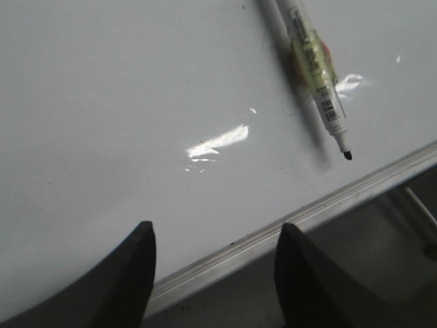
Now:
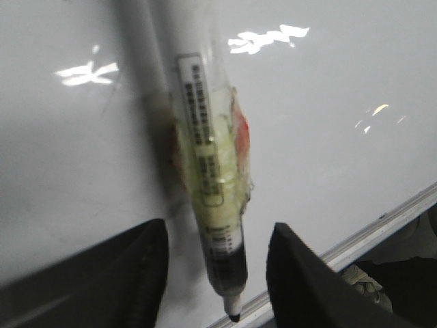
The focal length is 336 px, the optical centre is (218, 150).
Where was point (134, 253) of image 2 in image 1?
on the gripper
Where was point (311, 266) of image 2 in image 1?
on the gripper
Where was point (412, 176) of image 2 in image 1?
out of view
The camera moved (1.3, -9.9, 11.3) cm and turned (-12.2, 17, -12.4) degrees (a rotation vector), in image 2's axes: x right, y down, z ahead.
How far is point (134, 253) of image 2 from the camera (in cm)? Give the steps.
Match in image 1: it moves with the camera, so can't triangulate
Estimated depth ≈ 8.8 cm
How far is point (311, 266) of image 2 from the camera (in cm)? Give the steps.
Match in image 1: it moves with the camera, so can't triangulate
Estimated depth ≈ 8.6 cm
